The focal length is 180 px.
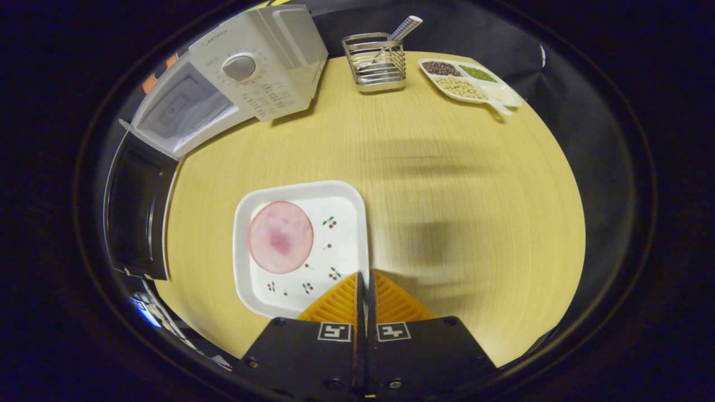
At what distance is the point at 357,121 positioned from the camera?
20.4 cm

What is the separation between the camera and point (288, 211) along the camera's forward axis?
17.7cm

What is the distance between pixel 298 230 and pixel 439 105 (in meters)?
0.253

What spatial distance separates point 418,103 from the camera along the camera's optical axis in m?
0.198

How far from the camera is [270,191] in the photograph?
0.177 meters

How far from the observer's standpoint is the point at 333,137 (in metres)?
0.203

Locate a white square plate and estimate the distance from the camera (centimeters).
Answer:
[335, 195], 17.4 centimeters

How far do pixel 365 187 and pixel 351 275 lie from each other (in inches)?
3.74

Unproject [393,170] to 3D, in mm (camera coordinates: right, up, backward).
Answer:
(35, 41, -177)

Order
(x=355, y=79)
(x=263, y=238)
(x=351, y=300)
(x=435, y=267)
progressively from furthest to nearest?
(x=355, y=79) → (x=263, y=238) → (x=435, y=267) → (x=351, y=300)

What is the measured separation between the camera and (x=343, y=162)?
19.0cm

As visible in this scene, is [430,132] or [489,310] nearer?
[489,310]

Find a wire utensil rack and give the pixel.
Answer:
(377, 67)

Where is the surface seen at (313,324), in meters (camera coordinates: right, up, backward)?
(-0.022, -0.065, -0.066)

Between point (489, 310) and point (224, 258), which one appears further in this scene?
point (224, 258)

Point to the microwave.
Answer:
[246, 72]

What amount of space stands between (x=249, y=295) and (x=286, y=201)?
0.439ft

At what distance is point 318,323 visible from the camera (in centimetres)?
6.8

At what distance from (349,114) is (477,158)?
0.172m

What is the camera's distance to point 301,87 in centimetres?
18.3
